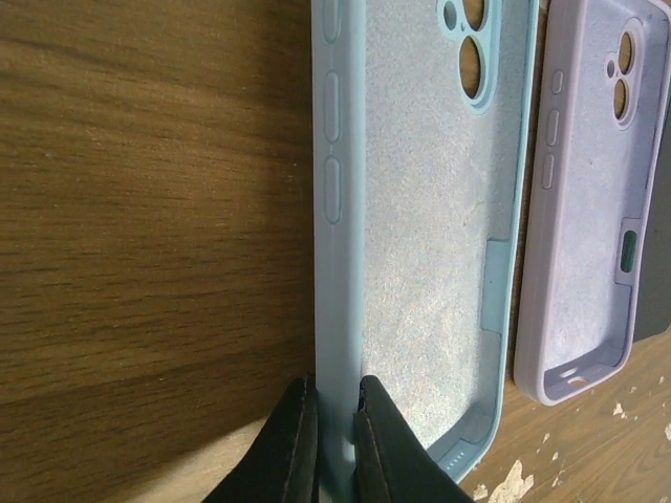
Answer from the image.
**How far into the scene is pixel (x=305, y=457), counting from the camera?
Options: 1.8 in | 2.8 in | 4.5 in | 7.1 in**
2.8 in

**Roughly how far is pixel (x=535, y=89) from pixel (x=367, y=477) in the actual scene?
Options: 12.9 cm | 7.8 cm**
12.9 cm

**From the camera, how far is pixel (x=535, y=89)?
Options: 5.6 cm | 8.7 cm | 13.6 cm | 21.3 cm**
13.6 cm

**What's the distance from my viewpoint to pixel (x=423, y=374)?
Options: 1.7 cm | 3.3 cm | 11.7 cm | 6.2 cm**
11.7 cm

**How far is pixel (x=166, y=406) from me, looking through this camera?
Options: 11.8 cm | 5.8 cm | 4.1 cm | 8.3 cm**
8.3 cm

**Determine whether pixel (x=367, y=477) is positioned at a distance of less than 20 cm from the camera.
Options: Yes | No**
Yes

